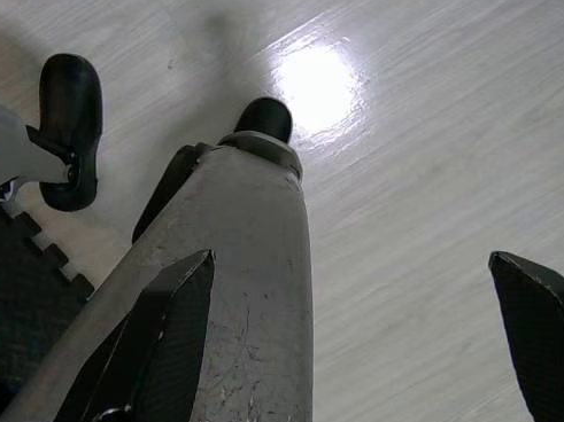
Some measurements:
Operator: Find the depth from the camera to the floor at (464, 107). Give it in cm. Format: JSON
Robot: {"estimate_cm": 58.4}
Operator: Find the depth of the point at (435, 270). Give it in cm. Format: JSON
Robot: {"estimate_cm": 65.0}
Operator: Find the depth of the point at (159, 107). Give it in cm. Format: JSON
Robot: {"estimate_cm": 57.8}
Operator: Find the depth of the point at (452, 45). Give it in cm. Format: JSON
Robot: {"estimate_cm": 56.3}
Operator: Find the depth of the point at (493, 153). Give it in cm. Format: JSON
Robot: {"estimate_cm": 60.2}
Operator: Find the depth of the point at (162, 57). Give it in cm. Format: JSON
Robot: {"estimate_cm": 55.7}
